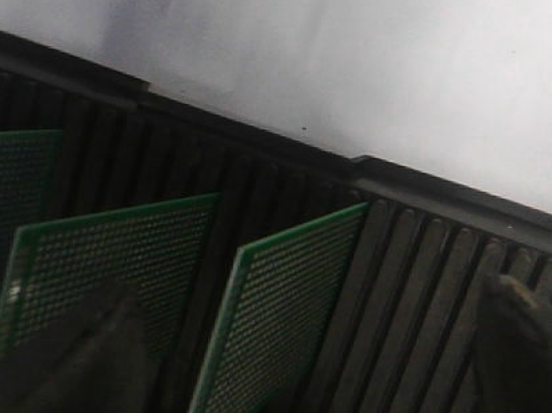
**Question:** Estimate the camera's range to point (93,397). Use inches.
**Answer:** ~3.7 inches

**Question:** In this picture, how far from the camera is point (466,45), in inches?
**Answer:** ~9.2 inches

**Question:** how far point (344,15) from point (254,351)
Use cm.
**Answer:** ~12.7 centimetres

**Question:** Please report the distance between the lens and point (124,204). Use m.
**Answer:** ~0.223 metres

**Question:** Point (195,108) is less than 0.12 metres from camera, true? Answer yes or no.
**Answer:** no

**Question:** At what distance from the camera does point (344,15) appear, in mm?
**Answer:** ~237 millimetres

